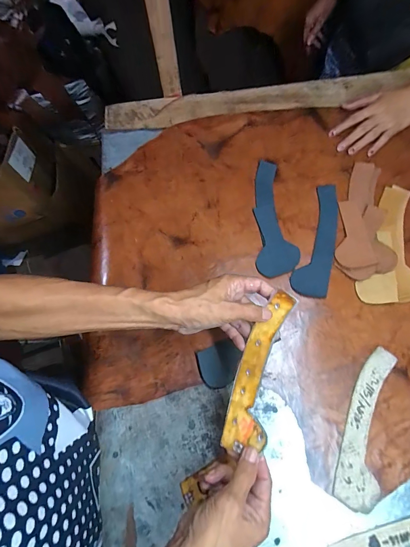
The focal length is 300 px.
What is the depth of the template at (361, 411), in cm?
41.6
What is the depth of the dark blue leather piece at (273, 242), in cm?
52.1
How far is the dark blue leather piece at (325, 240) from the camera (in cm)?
50.0
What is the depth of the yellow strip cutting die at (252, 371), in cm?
36.9
